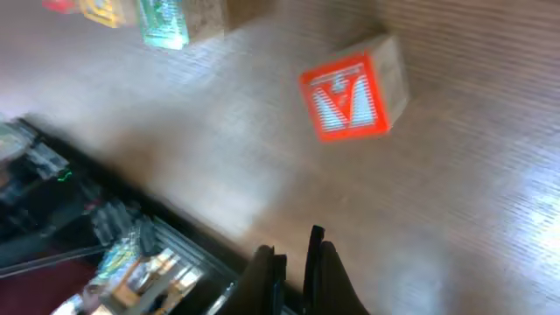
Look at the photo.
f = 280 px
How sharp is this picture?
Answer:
Quite blurry
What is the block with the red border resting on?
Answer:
It is resting on a brownish, shiny tabletop.
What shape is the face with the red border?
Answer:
It is roughly square.
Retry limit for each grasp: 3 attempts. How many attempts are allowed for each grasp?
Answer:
Each grasp is allowed 3 attempts.
Calculate the distance from the block @ (350, 94) to the spot at (261, 52). Use inches.
Answer:
Estimated: 2.8 inches.
Depth ordering question: the spot at (99, 147) in front of the block @ (350, 94) relative to the camera? True or false?
Answer:
False.
